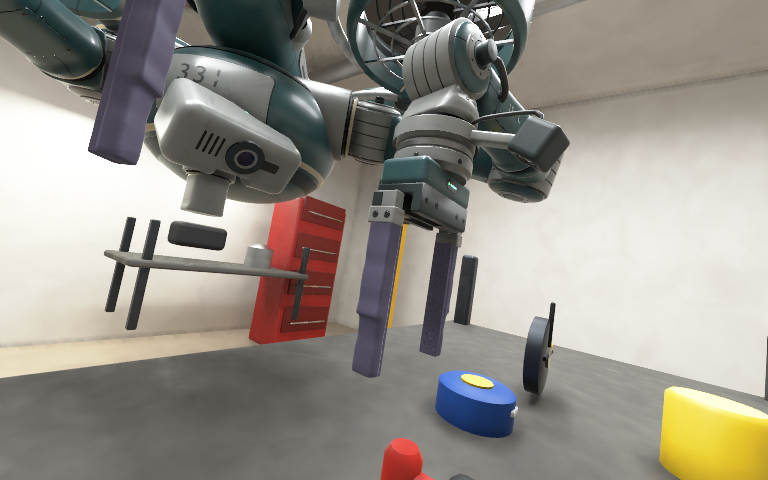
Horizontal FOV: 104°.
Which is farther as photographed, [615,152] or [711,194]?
[615,152]

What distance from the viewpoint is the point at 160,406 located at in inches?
12.54

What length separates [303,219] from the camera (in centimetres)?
306.1

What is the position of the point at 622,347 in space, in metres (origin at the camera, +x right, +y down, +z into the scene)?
(2.163, 0.975, 2.722)

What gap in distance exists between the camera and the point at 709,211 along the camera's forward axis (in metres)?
2.54

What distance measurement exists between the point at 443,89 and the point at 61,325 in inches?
133.33

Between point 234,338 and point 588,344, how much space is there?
11.559 ft

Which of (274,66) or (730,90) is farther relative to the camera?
(730,90)

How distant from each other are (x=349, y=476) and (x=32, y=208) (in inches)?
124.88

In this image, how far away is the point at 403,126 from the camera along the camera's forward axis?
226 millimetres

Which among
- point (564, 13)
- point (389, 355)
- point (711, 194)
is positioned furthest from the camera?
point (711, 194)

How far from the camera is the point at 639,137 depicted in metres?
2.90

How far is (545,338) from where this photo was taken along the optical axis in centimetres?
49.2

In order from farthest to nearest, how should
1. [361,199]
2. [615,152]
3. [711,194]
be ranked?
[361,199]
[615,152]
[711,194]

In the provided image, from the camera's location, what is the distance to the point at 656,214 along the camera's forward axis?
8.984 feet

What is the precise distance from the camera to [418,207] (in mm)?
198

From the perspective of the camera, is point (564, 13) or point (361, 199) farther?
point (361, 199)

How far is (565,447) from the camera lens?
1.219 ft

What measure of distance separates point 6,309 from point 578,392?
3391 mm

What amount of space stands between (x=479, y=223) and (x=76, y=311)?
12.838ft

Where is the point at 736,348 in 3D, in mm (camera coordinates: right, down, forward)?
(2742, 844, 2335)

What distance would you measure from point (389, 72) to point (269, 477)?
0.51 meters

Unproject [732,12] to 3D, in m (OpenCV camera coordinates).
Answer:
(2.407, -1.571, 2.073)
